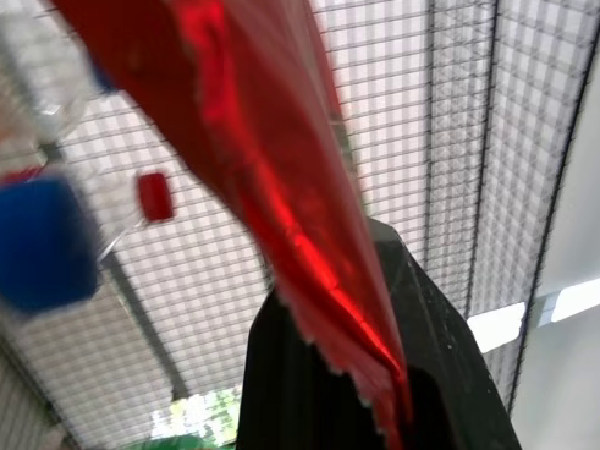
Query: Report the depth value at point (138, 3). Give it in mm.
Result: Maybe 52 mm.
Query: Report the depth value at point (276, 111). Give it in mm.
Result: Maybe 59 mm.
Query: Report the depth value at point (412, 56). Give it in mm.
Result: Maybe 557 mm.
